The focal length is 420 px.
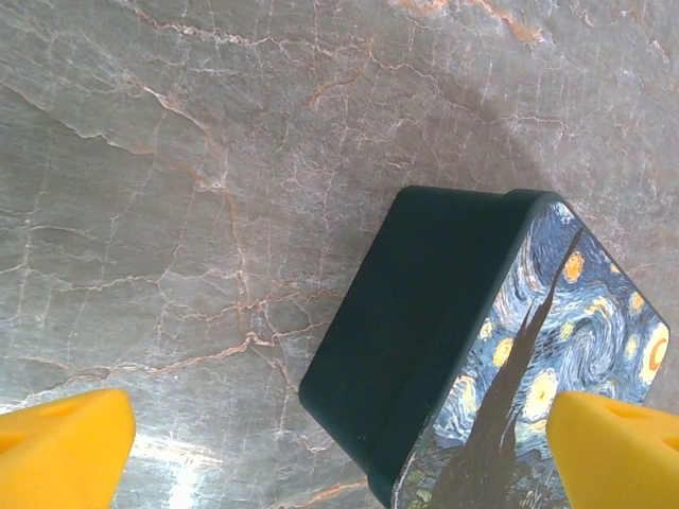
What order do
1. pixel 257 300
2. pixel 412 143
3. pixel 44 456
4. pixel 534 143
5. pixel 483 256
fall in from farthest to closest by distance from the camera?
pixel 534 143 > pixel 412 143 > pixel 257 300 > pixel 483 256 > pixel 44 456

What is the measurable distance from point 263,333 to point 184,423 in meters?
0.049

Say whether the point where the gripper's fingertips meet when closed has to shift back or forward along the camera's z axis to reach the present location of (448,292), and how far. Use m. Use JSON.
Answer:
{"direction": "forward", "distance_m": 0.064}

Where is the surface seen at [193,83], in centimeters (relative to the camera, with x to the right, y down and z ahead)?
(-5.0, -6.1, 14.7)

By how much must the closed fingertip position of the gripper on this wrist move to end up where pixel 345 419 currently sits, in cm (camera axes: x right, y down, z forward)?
(0.3, 3.1, 7.4)

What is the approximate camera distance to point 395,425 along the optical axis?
0.475 ft

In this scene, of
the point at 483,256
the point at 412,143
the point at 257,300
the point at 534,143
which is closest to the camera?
the point at 483,256

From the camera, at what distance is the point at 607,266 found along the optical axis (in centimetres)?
17.9

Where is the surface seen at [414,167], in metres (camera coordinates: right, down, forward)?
(0.040, -0.044, 0.208)

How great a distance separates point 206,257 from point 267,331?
1.74 inches

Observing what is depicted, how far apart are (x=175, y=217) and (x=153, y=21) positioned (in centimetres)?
6.6

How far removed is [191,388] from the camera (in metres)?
0.170

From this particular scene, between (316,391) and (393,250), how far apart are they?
73 millimetres

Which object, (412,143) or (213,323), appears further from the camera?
(412,143)

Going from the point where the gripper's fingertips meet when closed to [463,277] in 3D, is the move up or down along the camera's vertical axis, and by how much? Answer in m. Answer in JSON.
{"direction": "up", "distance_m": 0.027}

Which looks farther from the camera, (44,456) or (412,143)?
(412,143)

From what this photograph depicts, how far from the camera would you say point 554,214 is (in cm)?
15.0

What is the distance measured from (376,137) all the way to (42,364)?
0.519 ft

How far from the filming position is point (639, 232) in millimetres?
358

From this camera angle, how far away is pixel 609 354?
198mm

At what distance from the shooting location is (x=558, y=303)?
0.164 m

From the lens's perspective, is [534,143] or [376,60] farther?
[534,143]

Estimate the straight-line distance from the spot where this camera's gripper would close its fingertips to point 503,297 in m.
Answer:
0.079

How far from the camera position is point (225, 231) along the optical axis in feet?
0.539

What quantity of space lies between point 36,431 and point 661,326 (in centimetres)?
27.9

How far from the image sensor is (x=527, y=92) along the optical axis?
9.56 inches

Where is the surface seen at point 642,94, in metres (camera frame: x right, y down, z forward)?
(0.233, -0.121, 0.312)
